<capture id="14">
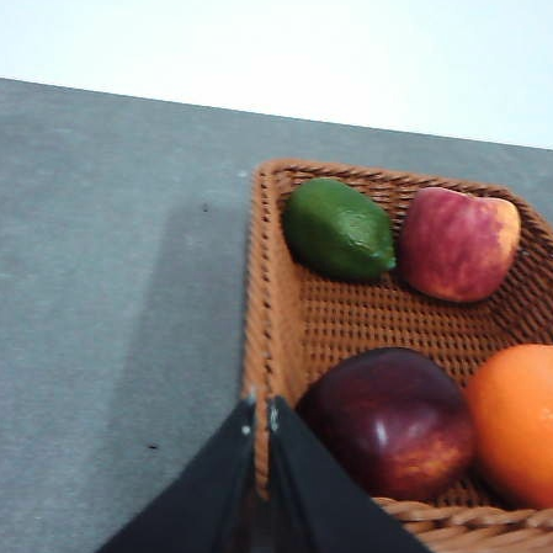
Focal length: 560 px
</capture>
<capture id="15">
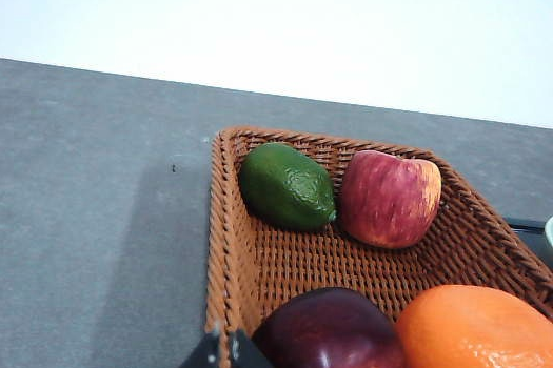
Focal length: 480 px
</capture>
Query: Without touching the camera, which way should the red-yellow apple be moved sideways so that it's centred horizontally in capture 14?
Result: Left
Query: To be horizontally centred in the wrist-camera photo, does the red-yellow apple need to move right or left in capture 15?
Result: Left
